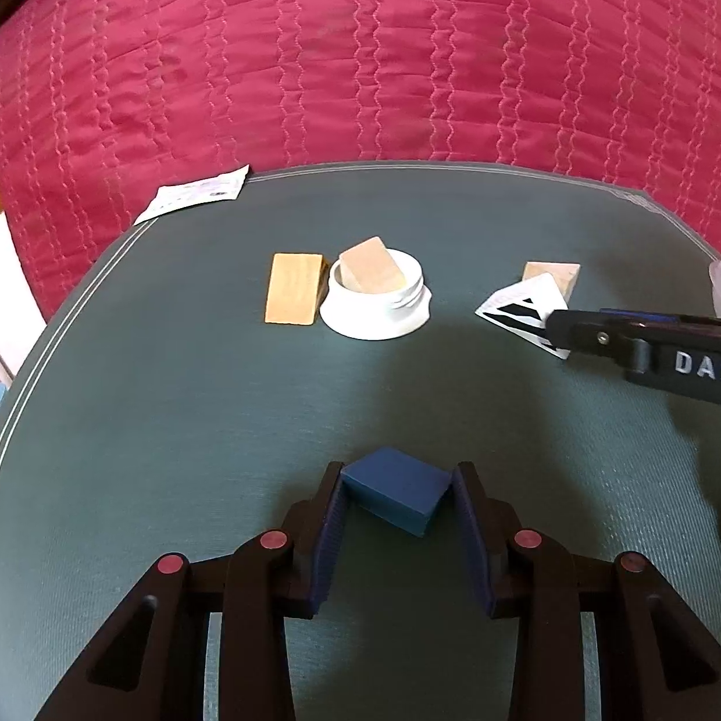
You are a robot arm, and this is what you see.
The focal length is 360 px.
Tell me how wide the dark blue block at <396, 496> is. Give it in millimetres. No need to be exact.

Probably around 31 mm.

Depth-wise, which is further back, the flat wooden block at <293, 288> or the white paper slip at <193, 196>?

My answer is the white paper slip.

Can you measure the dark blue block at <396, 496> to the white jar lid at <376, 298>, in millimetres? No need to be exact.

They're about 106 mm apart.

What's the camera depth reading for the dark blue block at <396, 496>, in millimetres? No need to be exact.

It's 105 mm away.

